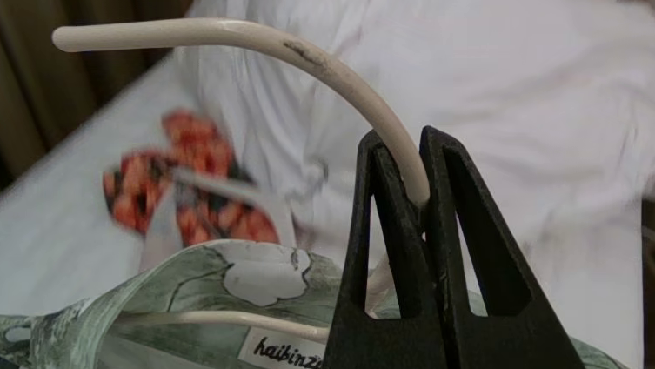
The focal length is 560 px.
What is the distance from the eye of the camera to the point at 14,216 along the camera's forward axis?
1.08 meters

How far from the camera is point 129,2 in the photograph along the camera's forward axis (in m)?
1.99

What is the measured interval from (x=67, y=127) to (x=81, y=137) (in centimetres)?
78.3

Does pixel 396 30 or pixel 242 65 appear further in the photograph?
pixel 242 65

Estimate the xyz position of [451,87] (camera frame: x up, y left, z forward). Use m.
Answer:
(0.162, -0.207, 0.918)

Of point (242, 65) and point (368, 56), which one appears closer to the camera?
point (368, 56)

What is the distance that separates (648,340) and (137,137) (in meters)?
1.37

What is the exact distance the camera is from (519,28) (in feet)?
3.13

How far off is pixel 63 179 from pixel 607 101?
1.04 m

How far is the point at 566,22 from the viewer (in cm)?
97.0

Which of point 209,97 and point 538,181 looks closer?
point 538,181

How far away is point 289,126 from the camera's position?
3.378 feet

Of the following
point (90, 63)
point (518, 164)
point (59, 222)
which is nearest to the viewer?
point (518, 164)

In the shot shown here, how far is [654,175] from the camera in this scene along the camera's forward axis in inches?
37.84

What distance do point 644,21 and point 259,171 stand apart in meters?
0.80

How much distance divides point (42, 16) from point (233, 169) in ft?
3.44

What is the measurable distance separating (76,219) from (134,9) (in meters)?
1.20

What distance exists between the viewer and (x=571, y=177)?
93.7 cm

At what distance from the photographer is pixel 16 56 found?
5.547 feet

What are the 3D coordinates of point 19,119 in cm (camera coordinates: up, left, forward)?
(19.6, 91.8, 173.6)

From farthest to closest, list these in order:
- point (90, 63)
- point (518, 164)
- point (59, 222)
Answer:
point (90, 63), point (59, 222), point (518, 164)

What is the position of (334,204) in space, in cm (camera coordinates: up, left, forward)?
(-3.3, -1.3, 98.4)

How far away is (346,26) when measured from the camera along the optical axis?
979 millimetres
